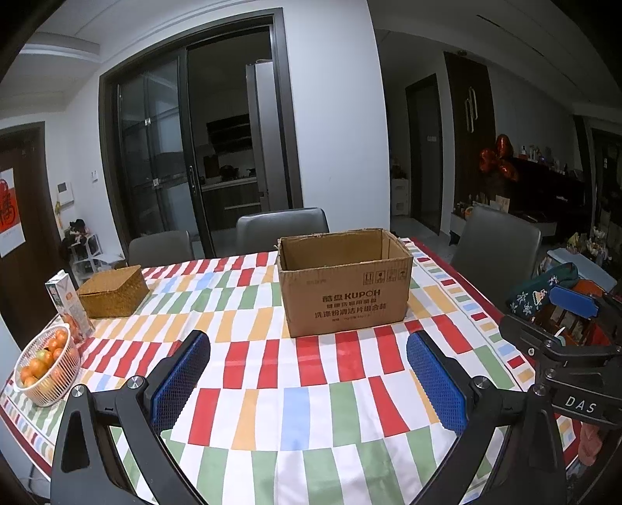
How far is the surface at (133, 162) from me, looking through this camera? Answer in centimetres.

142.5

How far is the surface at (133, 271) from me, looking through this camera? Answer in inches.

23.8

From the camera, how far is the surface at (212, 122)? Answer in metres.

3.033

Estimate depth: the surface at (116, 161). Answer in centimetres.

137.3

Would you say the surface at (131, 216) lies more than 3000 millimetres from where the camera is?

No.

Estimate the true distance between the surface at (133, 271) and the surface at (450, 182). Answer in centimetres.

294.9

